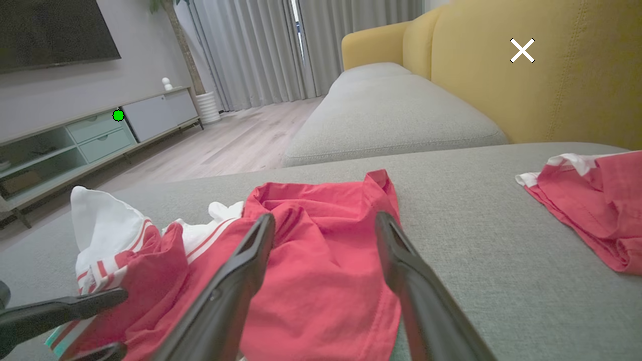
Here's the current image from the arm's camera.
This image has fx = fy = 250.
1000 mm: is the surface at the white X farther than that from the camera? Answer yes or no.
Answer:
no
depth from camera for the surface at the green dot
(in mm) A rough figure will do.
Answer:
1914
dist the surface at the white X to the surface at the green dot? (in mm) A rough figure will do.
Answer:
2511
